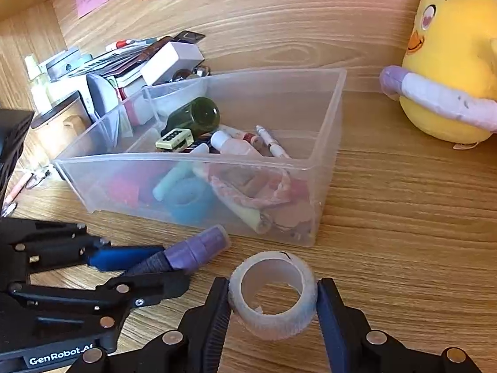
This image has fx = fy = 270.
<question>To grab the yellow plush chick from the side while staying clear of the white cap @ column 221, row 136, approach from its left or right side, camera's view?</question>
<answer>Right.</answer>
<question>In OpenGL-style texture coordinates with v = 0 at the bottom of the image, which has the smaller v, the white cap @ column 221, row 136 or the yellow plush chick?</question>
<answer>The white cap.</answer>
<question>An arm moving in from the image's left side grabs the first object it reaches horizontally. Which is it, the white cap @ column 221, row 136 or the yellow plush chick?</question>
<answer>The white cap.</answer>
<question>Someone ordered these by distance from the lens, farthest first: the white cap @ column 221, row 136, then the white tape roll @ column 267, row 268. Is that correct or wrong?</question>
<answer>Correct.</answer>
